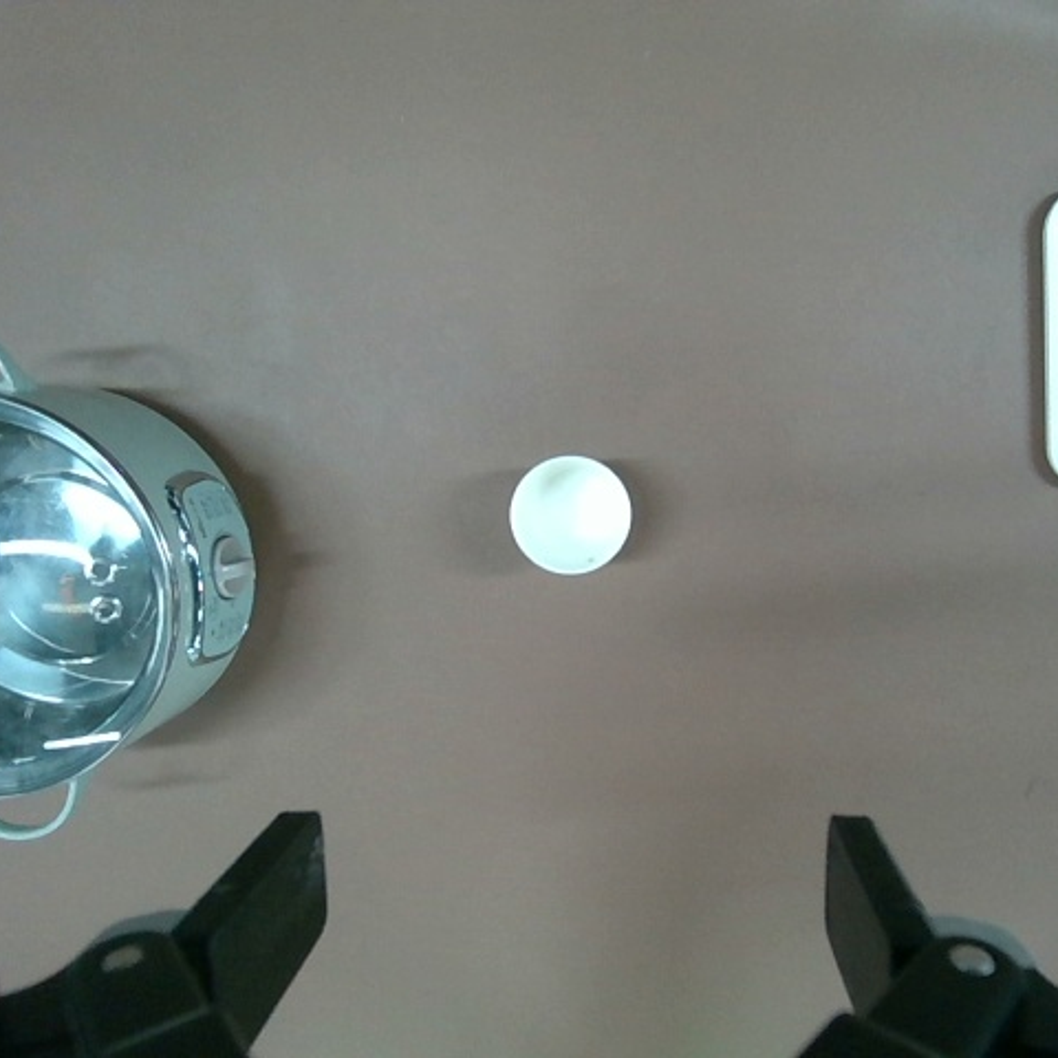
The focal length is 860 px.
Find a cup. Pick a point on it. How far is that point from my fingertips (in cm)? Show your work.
Where the fingertips would meet: pixel (574, 861), depth ≈ 16.4 cm
Cup: pixel (571, 514), depth ≈ 55.9 cm
Forward = object depth − fingertip depth = 55.9 − 16.4 = 39.5 cm
Right of the fingertips ≈ -2.7 cm
Down from the fingertips ≈ -7.8 cm
Total distance = √(forward² + right² + down²) = √(39.5² + (-2.7)² + (-7.8)²) = 40.4 cm
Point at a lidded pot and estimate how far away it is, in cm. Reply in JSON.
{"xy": [49, 583], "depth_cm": 53.7}
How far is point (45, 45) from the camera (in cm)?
57.2
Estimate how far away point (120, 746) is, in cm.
51.0
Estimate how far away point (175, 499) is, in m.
0.510
